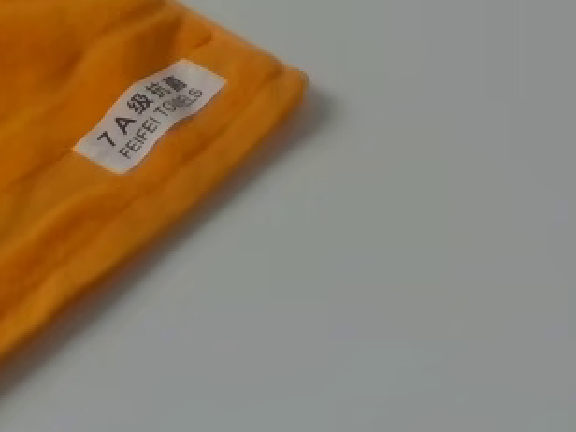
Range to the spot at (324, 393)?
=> ~0.428 metres.
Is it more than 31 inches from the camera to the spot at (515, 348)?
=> Nope.
